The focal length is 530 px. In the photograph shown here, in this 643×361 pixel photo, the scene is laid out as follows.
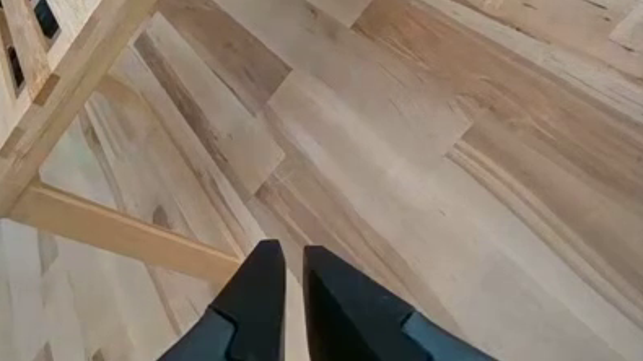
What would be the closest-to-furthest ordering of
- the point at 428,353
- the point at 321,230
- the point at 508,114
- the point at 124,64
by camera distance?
the point at 428,353
the point at 508,114
the point at 321,230
the point at 124,64

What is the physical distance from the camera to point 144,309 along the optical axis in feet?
1.23

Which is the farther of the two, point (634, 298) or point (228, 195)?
point (228, 195)

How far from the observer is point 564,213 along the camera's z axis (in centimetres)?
23.9

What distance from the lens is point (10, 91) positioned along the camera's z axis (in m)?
0.21

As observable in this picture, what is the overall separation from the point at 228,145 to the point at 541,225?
219 millimetres

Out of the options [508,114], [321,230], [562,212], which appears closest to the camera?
[562,212]

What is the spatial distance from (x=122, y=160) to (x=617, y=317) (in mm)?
388

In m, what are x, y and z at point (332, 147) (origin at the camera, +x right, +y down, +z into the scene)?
(0.006, -0.020, 0.325)

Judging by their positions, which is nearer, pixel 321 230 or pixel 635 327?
pixel 635 327

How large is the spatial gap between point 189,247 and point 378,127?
0.419ft

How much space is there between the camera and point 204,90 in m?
0.42

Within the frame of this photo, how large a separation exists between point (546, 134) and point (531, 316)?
0.270ft

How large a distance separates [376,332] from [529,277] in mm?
188

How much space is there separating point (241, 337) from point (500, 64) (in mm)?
249

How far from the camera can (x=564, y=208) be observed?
0.24m

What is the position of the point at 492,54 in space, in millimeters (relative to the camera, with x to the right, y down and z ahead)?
(87, -65, 284)

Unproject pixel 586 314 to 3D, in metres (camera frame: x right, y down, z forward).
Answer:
(0.103, 0.053, 0.222)

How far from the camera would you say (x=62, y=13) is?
8.12 inches

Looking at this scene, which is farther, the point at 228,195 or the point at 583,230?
the point at 228,195

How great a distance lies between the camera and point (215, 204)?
1.211 ft

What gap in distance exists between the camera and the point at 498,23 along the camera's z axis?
0.948ft

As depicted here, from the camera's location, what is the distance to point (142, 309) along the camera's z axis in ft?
1.23
